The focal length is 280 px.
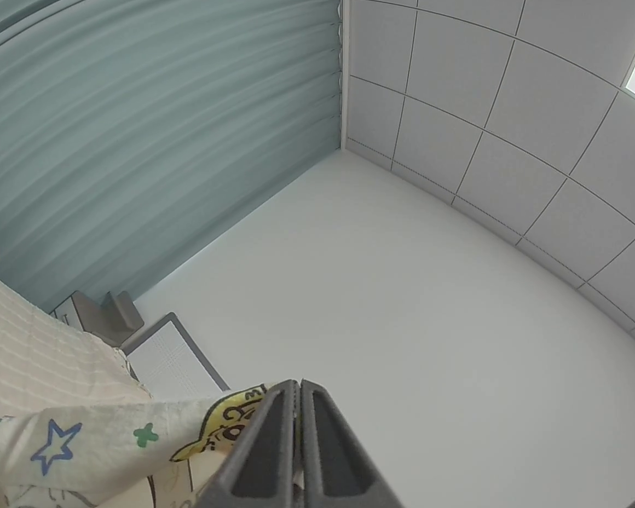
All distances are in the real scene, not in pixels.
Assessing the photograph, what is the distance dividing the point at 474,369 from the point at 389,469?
725mm

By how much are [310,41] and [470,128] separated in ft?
4.032

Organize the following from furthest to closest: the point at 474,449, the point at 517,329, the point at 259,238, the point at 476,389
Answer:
the point at 259,238, the point at 517,329, the point at 476,389, the point at 474,449

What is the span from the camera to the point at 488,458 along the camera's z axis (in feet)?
3.897

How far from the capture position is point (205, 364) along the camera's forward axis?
151.9 centimetres

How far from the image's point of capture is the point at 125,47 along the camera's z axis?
0.883 metres

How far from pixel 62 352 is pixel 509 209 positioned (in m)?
2.770

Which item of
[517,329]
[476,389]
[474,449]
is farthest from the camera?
[517,329]

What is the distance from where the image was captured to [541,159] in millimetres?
1434

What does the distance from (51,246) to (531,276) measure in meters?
3.034

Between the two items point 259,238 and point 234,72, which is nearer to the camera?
point 234,72

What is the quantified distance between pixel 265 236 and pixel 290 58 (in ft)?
4.140

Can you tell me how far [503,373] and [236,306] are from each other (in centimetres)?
168.3

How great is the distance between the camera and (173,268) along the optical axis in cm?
192.4

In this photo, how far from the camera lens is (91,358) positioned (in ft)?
3.630

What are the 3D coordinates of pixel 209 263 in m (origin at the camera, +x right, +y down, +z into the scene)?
(-0.773, 0.073, 1.957)

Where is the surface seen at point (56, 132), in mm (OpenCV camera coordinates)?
(-1128, -518, 869)

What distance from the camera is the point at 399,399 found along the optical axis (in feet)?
4.637

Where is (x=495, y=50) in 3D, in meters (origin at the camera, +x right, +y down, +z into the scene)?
(1.017, -1.108, 1.211)

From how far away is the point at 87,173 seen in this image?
1.091 m

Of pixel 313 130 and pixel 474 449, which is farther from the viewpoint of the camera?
pixel 313 130

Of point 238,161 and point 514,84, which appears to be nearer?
point 514,84

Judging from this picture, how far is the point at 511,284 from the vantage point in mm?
1776
